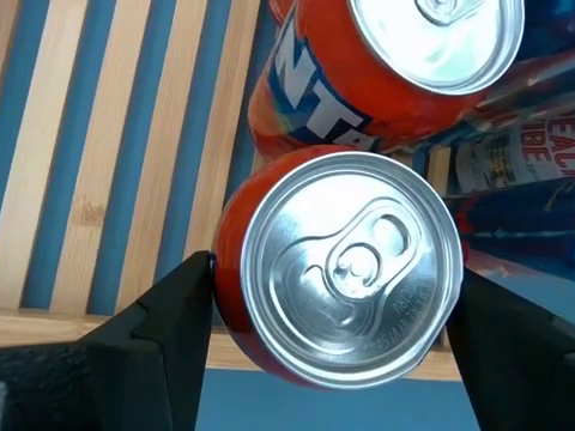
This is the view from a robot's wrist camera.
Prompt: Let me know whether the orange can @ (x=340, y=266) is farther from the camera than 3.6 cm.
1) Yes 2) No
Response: 1

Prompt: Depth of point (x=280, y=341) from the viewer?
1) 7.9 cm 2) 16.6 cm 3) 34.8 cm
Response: 1

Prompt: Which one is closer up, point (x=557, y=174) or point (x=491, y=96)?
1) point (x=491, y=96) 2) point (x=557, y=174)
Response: 1

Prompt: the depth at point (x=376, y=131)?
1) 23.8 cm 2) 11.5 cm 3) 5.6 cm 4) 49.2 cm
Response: 2

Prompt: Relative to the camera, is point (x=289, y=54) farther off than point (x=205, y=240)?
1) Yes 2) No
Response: 2

